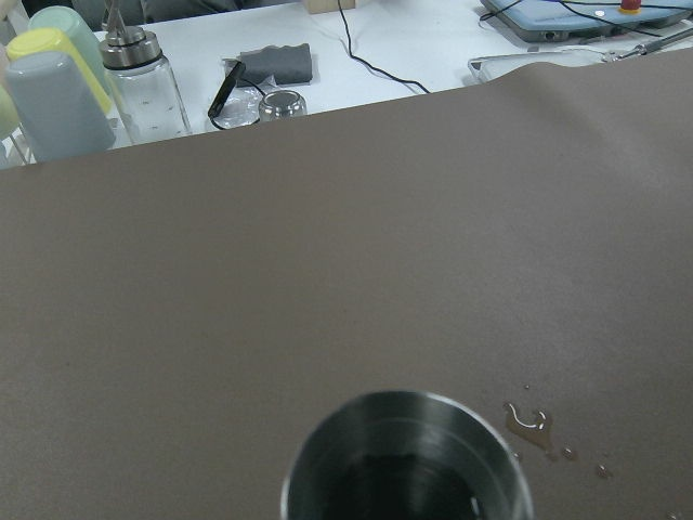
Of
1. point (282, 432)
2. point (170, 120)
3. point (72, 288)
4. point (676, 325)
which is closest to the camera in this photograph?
point (282, 432)

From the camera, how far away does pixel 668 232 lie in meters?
0.312

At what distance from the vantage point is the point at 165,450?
22.8cm

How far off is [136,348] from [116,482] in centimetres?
7.3

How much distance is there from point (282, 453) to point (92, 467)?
85 mm

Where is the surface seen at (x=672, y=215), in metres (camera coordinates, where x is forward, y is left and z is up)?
(0.324, -0.210, 0.031)

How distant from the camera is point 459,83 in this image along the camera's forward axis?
2.349ft

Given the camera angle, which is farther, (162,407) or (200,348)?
(200,348)

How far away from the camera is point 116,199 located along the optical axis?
1.217 feet

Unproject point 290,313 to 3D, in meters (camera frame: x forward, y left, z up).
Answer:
(0.282, 0.032, -0.028)

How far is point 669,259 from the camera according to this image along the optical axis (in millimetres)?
295

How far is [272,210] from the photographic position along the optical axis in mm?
352

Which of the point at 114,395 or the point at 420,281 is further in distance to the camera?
the point at 420,281

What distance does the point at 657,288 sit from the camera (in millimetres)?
280

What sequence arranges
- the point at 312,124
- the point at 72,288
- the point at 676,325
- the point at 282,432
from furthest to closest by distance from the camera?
the point at 312,124, the point at 72,288, the point at 676,325, the point at 282,432

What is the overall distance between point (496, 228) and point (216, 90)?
554 mm

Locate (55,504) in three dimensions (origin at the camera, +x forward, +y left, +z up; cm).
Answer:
(21.2, 12.4, -10.2)

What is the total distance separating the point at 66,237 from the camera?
343 mm

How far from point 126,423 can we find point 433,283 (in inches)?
6.93

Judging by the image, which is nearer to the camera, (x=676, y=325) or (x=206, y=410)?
(x=206, y=410)

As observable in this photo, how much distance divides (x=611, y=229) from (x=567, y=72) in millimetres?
230

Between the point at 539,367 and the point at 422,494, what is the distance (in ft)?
0.468

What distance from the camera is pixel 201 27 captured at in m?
0.946
